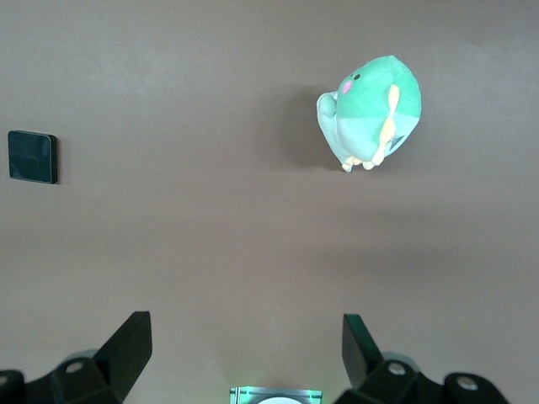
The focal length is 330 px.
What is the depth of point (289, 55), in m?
0.532
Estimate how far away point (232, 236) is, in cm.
60.2
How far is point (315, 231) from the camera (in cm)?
59.9
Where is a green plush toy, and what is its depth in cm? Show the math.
Pixel: (367, 118)
Edges: (348, 76), (395, 149)
Apparent span = √((395 − 348)² + (149 − 76)²) = 87 px
True span ≈ 10.8 cm
Distance = focal length × true span / apparent span = 330 × 10.8 / 87 = 41.0 cm
